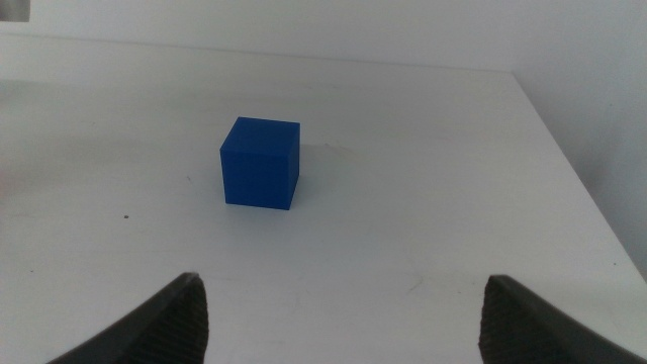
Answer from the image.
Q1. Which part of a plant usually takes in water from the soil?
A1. The roots usually take in water from the soil.

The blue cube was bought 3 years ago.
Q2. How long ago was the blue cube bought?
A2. The blue cube was bought 3 years ago.

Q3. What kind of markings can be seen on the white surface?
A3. The white surface has a few small dark specks and faint scuffs.

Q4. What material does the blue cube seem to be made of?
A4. The blue cube seems to be made of plastic.

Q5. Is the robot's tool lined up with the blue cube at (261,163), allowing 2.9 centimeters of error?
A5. No

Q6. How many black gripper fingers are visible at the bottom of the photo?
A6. Two fingers

